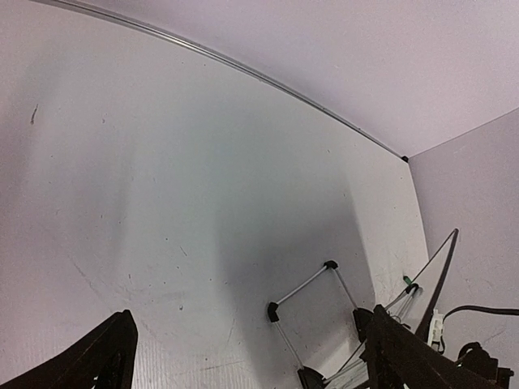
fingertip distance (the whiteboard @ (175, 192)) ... 235 mm
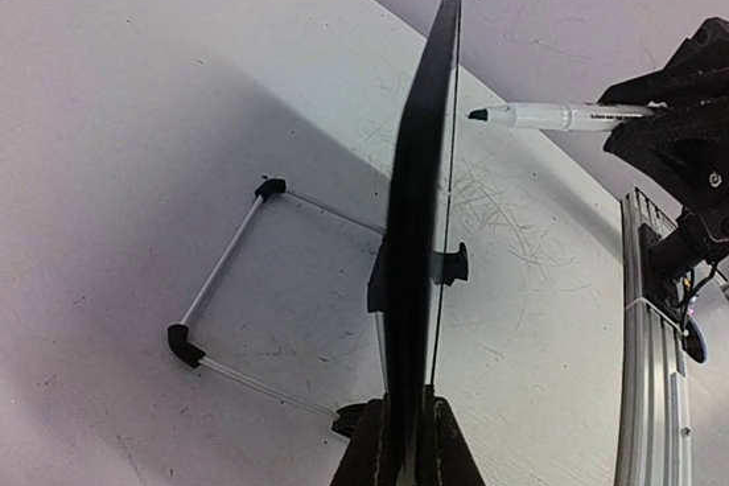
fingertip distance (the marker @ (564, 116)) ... 101 mm
